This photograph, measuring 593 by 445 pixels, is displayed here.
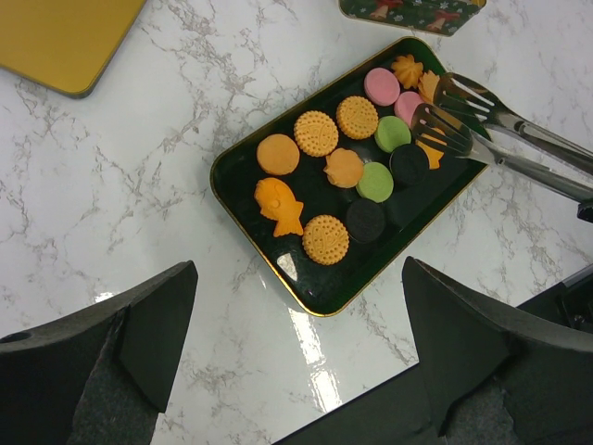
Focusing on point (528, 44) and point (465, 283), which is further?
point (528, 44)

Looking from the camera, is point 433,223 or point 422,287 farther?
point 433,223

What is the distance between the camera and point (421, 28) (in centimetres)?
45.4

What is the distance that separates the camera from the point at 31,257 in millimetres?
284

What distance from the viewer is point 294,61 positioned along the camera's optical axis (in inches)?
15.40

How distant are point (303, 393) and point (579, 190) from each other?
292 mm

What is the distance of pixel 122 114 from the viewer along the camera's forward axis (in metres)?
0.324

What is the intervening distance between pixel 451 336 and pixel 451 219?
14.07 inches

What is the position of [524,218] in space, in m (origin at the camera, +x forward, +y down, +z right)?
(0.470, -0.008, 0.292)

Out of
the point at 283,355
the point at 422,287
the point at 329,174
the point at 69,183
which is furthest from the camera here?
the point at 329,174

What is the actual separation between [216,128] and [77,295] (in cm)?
19.0

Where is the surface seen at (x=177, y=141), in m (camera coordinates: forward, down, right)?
(0.337, -0.077, -0.116)

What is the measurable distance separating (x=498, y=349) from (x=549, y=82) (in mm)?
606

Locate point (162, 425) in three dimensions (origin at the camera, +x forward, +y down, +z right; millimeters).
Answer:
(297, 167, -115)

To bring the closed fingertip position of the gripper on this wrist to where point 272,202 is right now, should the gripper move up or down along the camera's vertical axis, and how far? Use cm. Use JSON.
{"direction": "up", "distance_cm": 3.9}

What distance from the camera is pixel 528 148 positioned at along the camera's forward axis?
49.1 centimetres

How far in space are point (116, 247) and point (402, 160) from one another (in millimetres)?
292

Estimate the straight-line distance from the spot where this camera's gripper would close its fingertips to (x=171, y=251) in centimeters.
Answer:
20.5

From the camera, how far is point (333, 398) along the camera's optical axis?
349 millimetres

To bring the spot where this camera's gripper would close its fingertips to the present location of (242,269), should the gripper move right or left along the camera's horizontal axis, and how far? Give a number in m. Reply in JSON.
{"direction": "left", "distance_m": 0.054}

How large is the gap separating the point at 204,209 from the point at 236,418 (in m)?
0.188

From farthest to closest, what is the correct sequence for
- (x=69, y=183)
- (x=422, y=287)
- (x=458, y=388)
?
(x=69, y=183), (x=422, y=287), (x=458, y=388)

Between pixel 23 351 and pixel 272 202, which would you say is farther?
pixel 272 202

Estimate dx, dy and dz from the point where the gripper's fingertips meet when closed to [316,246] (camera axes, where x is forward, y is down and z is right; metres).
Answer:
(0.200, 0.003, 0.016)

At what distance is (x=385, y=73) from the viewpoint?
414 mm

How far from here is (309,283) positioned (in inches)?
13.93

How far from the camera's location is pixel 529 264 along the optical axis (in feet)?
1.509
